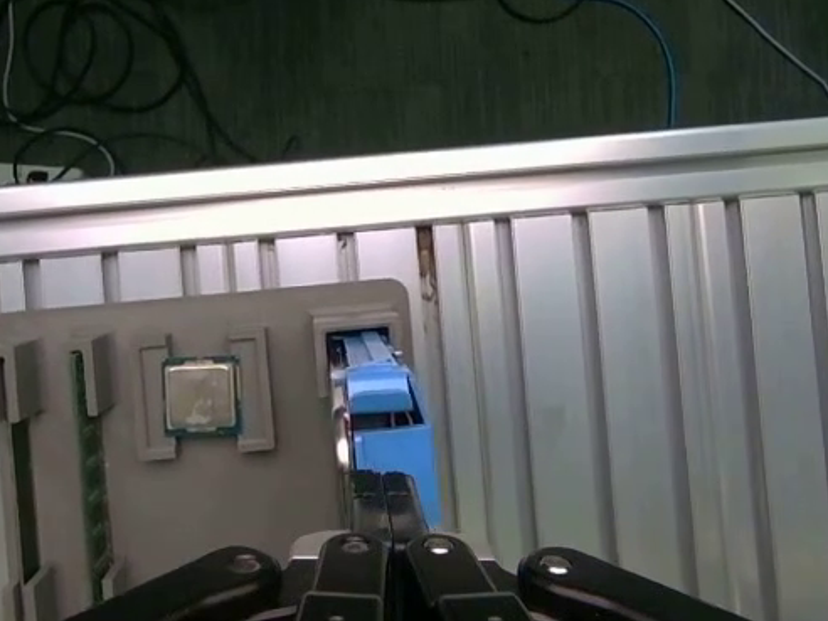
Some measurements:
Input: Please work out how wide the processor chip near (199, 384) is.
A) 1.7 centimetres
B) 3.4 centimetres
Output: B) 3.4 centimetres
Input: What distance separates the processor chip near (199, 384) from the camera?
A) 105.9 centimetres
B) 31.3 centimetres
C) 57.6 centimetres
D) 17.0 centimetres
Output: B) 31.3 centimetres
